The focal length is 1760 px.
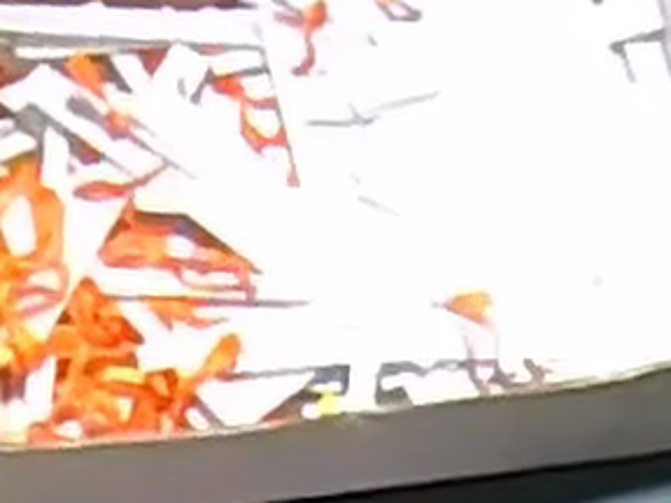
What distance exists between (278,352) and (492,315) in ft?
0.22

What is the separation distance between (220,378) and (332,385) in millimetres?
34

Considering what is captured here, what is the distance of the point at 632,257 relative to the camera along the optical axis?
1.802ft

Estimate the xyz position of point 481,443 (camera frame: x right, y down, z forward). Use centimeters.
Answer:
(4.3, 5.6, 51.5)

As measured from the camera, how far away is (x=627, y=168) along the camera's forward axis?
1.847 ft

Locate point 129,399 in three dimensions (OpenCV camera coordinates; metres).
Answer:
(-0.063, 0.045, 0.540)

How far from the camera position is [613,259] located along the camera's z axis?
0.55 metres

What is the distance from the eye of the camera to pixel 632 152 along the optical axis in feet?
1.85

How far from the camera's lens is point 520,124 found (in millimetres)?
566

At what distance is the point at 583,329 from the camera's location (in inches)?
21.35

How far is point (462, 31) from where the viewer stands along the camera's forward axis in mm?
578

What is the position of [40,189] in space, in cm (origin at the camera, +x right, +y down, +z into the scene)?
(-9.2, -1.9, 55.0)

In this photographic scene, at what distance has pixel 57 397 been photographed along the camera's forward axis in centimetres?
53.6

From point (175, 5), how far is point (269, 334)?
121mm

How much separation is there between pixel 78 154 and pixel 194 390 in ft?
0.29

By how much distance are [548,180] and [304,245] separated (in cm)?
8.1

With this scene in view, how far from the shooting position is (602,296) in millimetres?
544

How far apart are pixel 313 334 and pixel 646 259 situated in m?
0.11
